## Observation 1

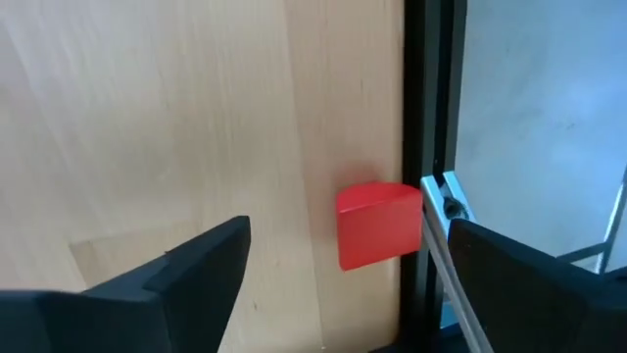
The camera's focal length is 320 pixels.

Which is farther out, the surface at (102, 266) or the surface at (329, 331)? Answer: The surface at (329, 331).
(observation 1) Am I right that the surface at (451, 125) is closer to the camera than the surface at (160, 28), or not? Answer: No.
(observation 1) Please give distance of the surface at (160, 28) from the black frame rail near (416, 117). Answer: Roughly 10.9 centimeters.
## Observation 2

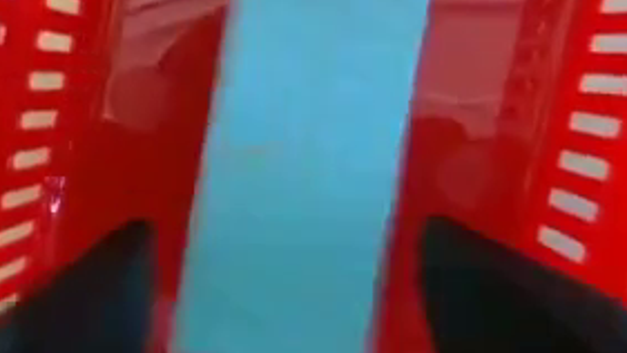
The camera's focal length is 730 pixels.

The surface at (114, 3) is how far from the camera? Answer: Roughly 12.9 centimeters.
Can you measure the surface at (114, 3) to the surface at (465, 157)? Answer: Roughly 7.2 centimeters.
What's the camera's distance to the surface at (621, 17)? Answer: Roughly 12.4 centimeters.
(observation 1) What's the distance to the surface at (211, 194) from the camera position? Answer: Roughly 13.0 centimeters.
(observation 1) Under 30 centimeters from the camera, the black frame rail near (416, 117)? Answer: Yes.
